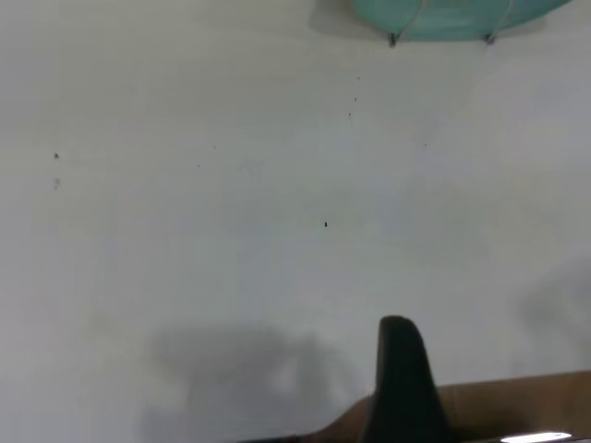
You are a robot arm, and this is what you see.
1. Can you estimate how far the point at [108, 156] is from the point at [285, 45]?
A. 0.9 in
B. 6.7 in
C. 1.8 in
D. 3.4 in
B
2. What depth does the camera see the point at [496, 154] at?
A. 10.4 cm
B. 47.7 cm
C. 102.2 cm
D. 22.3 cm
B
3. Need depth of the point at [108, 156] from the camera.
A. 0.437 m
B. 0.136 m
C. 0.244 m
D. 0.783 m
A
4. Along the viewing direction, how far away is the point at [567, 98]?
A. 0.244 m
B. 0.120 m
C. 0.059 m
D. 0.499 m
D
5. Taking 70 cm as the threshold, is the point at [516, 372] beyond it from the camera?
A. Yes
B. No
B
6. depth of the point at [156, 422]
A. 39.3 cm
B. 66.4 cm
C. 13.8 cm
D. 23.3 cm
A
